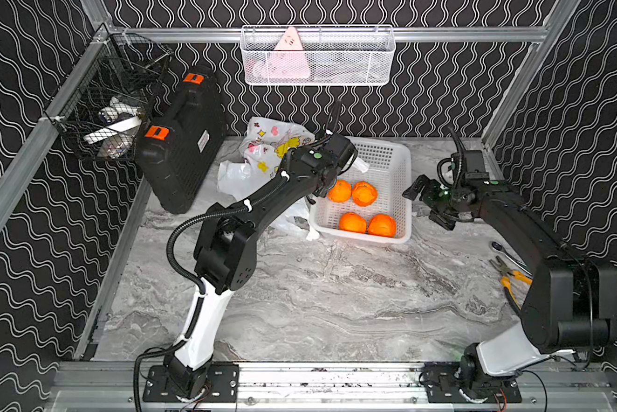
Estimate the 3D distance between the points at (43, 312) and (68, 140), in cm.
36.6
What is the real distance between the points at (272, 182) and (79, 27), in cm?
67.9
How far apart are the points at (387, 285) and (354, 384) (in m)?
0.246
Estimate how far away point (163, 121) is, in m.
0.890
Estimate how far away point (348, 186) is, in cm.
103.3
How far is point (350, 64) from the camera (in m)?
0.969
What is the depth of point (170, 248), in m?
0.510
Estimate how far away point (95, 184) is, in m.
0.912
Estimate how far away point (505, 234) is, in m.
0.576
